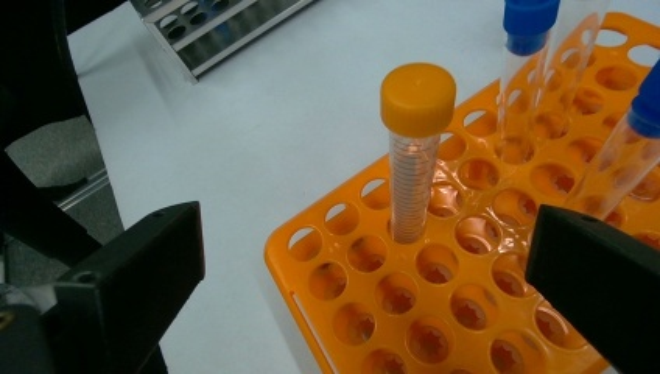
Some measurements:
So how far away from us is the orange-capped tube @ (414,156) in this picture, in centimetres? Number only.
11
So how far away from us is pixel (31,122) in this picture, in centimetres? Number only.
120
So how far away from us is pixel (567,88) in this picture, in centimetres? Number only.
16
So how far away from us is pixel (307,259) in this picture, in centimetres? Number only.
17
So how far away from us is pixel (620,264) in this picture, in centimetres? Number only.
6
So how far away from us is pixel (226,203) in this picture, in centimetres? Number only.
25
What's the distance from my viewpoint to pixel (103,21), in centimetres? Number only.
44
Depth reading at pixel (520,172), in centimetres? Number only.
16
